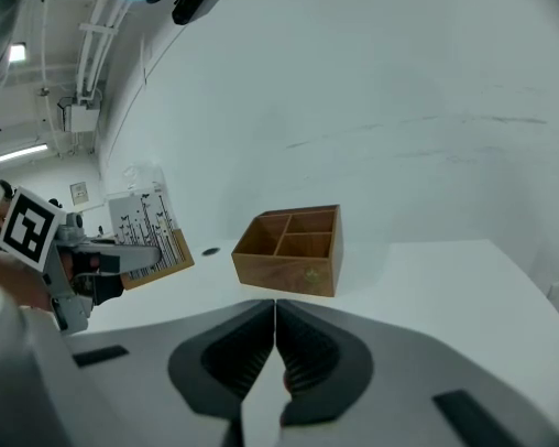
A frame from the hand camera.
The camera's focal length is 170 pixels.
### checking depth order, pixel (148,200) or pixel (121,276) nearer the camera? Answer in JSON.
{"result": "pixel (121,276)"}

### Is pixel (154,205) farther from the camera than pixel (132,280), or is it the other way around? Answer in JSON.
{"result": "pixel (154,205)"}

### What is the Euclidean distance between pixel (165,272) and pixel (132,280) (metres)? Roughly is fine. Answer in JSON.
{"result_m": 0.05}

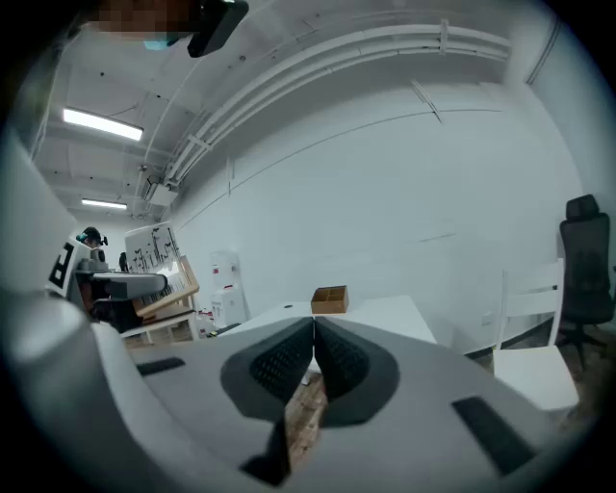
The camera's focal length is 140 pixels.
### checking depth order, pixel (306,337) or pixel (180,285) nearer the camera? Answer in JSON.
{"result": "pixel (306,337)"}

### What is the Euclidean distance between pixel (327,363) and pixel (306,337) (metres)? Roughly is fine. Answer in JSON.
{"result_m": 0.02}

